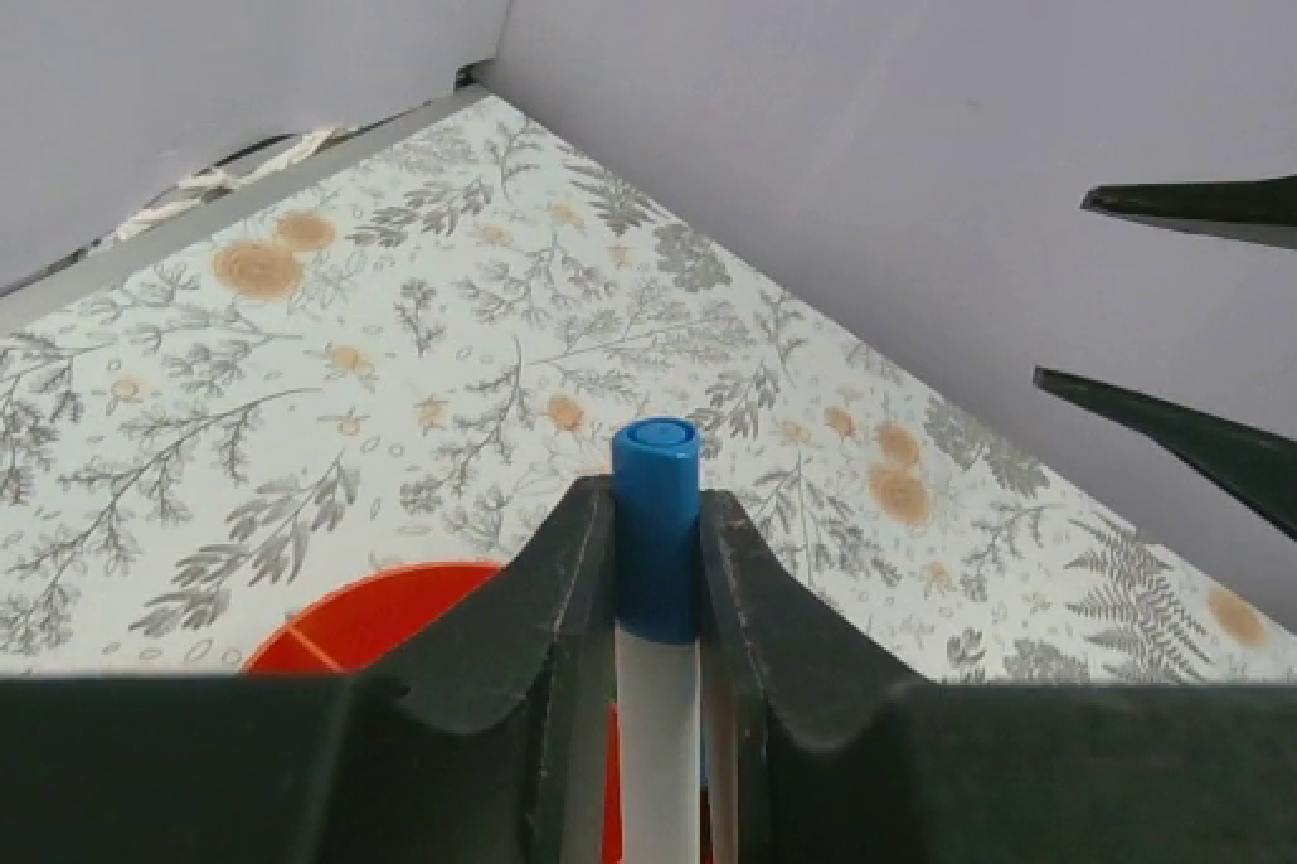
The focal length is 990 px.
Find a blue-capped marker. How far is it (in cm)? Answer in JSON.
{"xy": [653, 449], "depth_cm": 13.2}
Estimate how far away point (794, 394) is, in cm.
57.7
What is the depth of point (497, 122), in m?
0.646
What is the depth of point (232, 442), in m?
0.405
